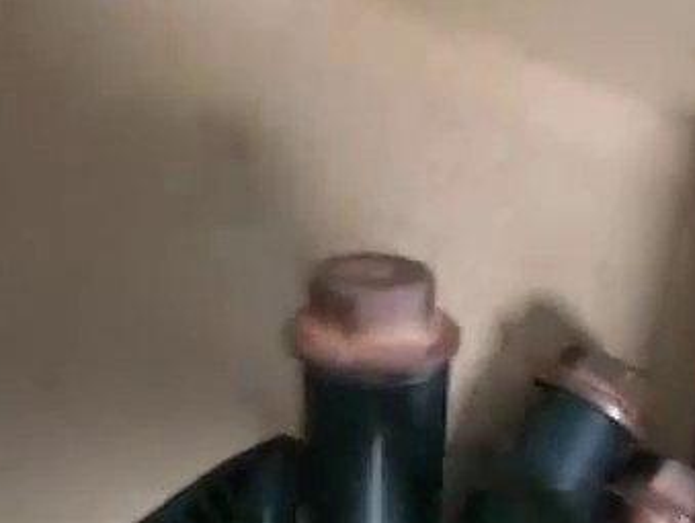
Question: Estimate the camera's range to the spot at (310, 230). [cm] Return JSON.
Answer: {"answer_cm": 17.0}

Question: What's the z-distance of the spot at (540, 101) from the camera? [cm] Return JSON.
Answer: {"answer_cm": 17.9}

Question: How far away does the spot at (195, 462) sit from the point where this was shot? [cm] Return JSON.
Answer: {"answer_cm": 16.1}

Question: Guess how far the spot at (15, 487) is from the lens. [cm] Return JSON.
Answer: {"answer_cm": 15.7}

